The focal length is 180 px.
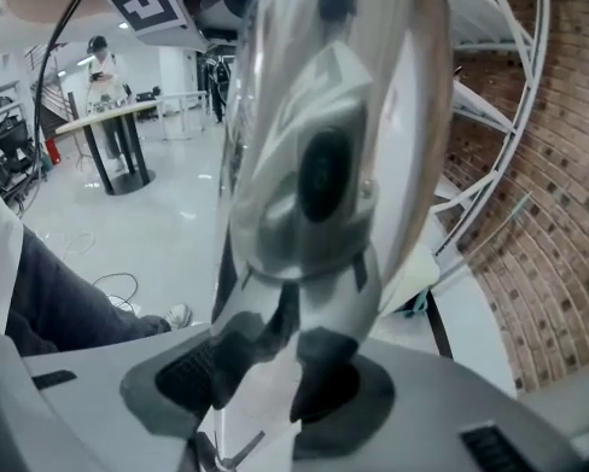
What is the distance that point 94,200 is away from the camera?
3.490 feet

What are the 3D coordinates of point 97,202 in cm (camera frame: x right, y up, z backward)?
(-177.0, 31.6, -106.3)

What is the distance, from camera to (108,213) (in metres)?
1.007

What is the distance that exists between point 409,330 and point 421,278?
456 mm

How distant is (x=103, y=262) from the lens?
727 millimetres

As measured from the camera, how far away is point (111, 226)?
36.53 inches

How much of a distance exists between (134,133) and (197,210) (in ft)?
3.115

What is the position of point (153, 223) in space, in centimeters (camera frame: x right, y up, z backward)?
(-97.9, 8.6, -104.7)

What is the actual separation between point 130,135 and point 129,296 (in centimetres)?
137.0

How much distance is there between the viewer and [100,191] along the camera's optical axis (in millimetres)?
1176

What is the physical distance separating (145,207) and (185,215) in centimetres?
39.9

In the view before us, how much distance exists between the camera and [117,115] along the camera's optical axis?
0.746 meters

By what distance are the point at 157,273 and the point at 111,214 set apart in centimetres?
83.5

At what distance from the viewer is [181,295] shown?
760 millimetres

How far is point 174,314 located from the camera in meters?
0.683

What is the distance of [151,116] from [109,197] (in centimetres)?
504.2

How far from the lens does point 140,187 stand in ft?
4.285

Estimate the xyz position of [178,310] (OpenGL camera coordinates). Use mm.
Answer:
(-524, -354, -699)
